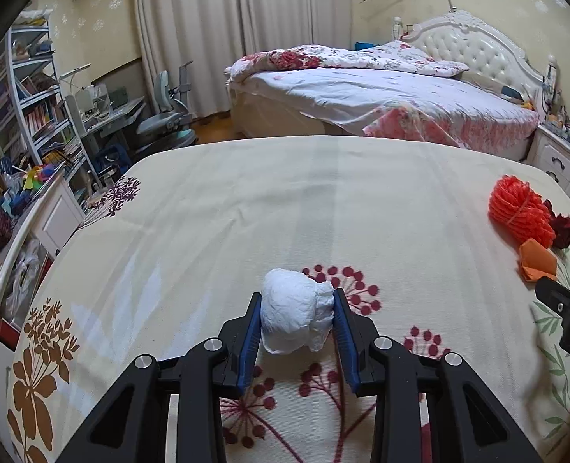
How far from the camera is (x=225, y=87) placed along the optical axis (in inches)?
85.61

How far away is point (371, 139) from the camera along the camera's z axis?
290 millimetres

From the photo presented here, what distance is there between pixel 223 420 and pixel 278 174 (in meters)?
0.219

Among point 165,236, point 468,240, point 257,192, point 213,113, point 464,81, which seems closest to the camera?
point 468,240

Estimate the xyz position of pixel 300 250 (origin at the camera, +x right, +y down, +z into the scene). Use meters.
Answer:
(0.011, 0.013, 0.168)

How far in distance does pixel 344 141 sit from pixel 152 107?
2491 millimetres

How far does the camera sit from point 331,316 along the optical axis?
0.103 meters

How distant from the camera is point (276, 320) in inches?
3.85

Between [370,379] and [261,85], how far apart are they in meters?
1.192

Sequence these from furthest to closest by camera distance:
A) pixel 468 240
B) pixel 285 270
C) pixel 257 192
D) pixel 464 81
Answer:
pixel 464 81
pixel 257 192
pixel 468 240
pixel 285 270

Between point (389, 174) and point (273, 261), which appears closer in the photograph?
point (273, 261)

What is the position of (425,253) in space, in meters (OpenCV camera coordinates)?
(0.102, 0.015, 0.153)

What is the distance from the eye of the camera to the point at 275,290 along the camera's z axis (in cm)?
10.5

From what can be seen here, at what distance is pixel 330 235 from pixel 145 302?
5.81 inches

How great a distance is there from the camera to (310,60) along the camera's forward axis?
938 mm

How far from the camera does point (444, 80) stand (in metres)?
1.037

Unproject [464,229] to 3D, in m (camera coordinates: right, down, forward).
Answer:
(0.154, -0.003, 0.164)

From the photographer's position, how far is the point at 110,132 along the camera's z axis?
1286mm

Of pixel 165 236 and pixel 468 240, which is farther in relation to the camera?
pixel 165 236

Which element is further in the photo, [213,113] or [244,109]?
[213,113]

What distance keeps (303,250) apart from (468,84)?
78.34 inches

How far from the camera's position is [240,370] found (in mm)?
68

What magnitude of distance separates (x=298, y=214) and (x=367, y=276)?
0.078m
